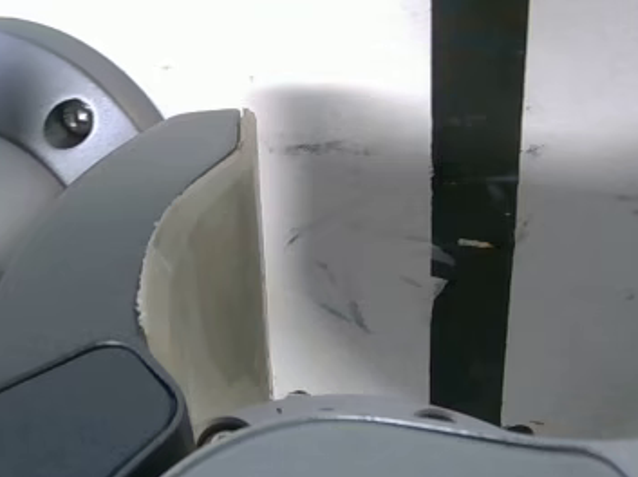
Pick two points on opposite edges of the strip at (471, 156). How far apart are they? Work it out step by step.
Physical span ~ 2.0 cm
Edge pixels: (431, 154), (519, 160)
Span in the image = sqrt((519 - 431)**2 + (160 - 154)**2) = 88 px
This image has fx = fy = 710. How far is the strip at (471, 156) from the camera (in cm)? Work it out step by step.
Depth = focal length * physical span / span in the image = 710 * 2.0 / 88 = 16.1 cm
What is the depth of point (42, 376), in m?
0.072
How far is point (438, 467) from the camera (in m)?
0.057
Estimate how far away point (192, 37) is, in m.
0.177
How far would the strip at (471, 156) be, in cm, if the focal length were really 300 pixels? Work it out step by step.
Depth = focal length * physical span / span in the image = 300 * 2.0 / 88 = 6.8 cm
